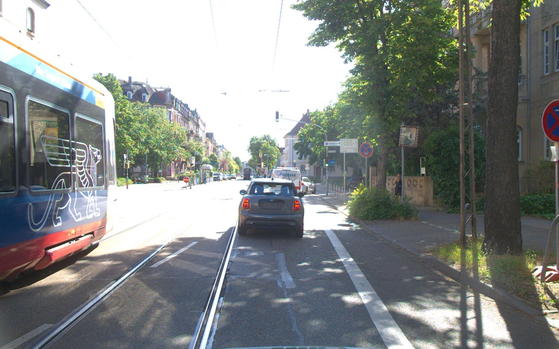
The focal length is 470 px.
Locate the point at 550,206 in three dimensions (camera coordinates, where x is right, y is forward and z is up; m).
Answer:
(10.21, 17.99, -1.29)

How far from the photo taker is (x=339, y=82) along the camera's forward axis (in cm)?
4939

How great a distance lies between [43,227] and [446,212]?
16.0m

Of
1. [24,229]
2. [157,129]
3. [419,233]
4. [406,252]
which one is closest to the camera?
[24,229]

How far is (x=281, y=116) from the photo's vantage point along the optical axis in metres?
38.2

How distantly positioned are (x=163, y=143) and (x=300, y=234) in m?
68.0

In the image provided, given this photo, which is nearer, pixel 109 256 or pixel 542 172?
pixel 109 256

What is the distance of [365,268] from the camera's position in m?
8.06

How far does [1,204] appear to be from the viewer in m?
5.41

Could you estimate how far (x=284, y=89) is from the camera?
4165 cm

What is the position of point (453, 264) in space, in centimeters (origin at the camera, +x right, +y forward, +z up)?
(295, 821, -154)

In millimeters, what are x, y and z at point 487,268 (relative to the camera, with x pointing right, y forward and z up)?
(3195, 7385, -1454)

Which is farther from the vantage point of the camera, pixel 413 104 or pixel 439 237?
pixel 413 104

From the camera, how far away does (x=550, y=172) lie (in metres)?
21.0

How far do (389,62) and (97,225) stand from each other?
1083 centimetres

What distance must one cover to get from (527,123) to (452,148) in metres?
8.29

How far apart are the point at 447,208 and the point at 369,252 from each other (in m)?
10.8

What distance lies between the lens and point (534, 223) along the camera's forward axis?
1480 cm

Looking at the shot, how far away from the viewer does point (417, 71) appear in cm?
1845

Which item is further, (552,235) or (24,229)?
(552,235)

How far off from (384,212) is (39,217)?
12.8 meters

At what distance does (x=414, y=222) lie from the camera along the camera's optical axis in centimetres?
1590

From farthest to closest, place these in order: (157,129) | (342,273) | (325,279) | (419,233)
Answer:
(157,129)
(419,233)
(342,273)
(325,279)
